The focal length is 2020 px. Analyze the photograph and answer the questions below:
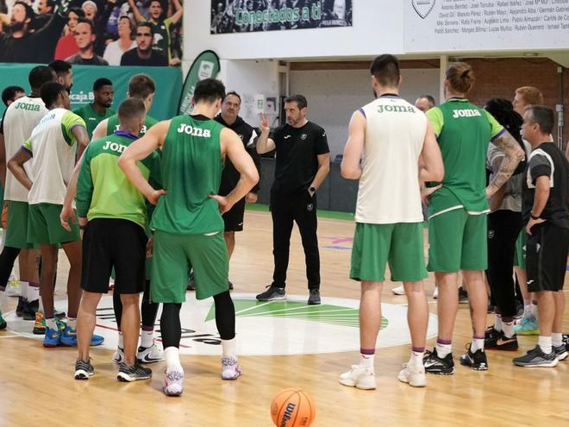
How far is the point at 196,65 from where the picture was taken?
43211 mm

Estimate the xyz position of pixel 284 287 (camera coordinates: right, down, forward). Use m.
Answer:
(0.00, 0.69, 18.83)

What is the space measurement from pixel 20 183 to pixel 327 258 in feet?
33.1

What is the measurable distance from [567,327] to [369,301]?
14.2ft

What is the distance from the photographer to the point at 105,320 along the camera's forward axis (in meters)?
16.2

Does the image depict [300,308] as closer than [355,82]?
Yes

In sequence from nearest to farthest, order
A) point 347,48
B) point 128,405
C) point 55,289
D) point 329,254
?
point 128,405 → point 55,289 → point 329,254 → point 347,48

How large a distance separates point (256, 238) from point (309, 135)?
1020 centimetres

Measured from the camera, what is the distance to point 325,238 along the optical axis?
28.9 m

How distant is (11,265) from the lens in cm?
1571

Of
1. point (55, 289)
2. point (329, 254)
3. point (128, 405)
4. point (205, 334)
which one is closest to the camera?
point (128, 405)

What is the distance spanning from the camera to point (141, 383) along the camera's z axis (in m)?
12.4

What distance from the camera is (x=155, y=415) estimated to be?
35.8 ft

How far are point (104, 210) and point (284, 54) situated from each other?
92.5 feet

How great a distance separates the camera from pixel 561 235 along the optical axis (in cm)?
1349

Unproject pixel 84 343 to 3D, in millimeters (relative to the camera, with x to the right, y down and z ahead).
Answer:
(-1229, 802, 12439)

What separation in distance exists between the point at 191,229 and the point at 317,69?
30.4 meters

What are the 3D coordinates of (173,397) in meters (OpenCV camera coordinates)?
(-0.64, 1.07, 11.72)

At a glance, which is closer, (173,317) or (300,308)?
(173,317)

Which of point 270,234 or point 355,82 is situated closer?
point 270,234

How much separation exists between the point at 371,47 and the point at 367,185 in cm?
2502

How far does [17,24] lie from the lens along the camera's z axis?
135 ft

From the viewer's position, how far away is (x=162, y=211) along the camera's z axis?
11915mm
